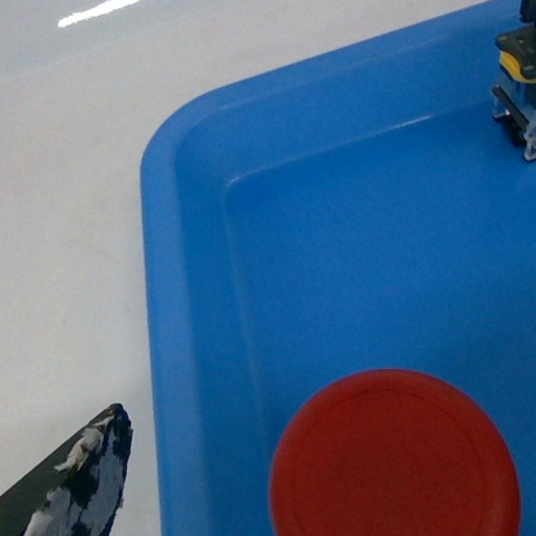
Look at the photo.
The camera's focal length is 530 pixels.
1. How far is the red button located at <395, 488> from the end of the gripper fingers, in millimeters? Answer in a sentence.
The red button located at <395, 488> is located 22 millimeters from the end effector's fingertips.
